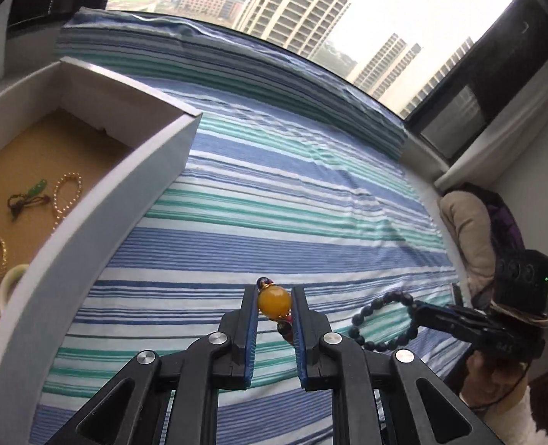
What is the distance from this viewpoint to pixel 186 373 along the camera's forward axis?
59 millimetres

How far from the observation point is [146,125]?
26.4cm

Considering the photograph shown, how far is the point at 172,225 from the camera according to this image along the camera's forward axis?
0.883ft

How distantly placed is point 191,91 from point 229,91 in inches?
4.16

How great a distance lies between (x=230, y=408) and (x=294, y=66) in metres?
0.71

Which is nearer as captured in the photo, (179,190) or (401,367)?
(401,367)

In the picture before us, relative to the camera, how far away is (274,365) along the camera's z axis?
0.23 meters

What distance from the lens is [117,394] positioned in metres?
0.05

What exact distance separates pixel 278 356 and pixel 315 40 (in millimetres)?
843

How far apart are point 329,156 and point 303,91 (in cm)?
21.3

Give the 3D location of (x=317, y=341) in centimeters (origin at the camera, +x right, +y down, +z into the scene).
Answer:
(1.7, 4.6, 8.2)

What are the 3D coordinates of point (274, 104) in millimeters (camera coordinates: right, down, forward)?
(1, -323, 592)

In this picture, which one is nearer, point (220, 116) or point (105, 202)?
point (105, 202)

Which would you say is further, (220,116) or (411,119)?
(411,119)

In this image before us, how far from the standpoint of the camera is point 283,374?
226 mm

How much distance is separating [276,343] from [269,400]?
0.07 meters

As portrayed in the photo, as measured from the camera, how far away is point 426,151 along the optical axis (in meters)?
0.92

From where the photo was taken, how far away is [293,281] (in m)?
0.31

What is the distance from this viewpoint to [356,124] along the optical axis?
2.307 ft

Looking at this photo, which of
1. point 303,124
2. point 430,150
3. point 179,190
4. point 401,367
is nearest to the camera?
point 401,367

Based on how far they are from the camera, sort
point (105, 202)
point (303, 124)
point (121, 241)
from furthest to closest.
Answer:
point (303, 124), point (121, 241), point (105, 202)

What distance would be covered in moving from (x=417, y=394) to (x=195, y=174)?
1.135ft

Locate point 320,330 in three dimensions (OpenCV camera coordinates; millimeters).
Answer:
(20, 45, 90)
